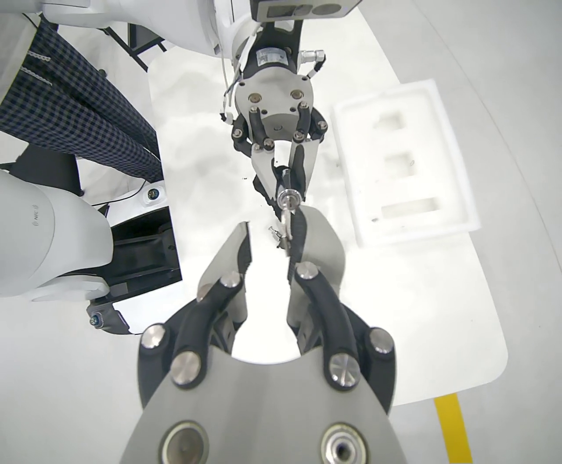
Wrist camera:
Does the point at (221, 225) appear deeper in the image than the point at (67, 47)? Answer in JSON.
Answer:
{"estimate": false}
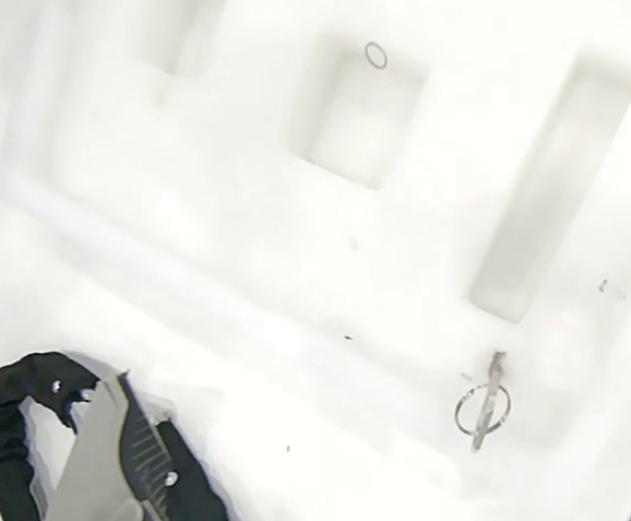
Does the point at (135, 418) appear deeper in the image than the point at (324, 175)? Answer in JSON.
Answer:
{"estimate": false}
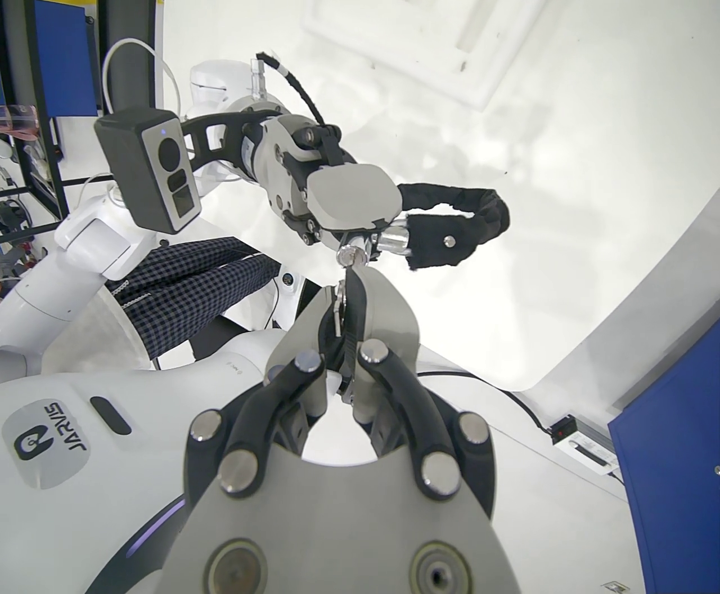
Does the point at (266, 298) appear deeper in the image than the point at (203, 347)? Answer in JSON.
Answer:
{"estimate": true}
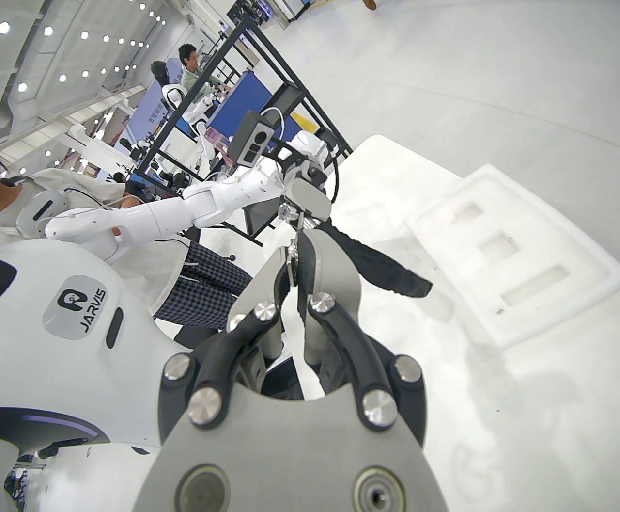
Does the point at (86, 30) appear deeper in the image than the point at (512, 21)? Answer in JSON.
Answer:
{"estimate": true}
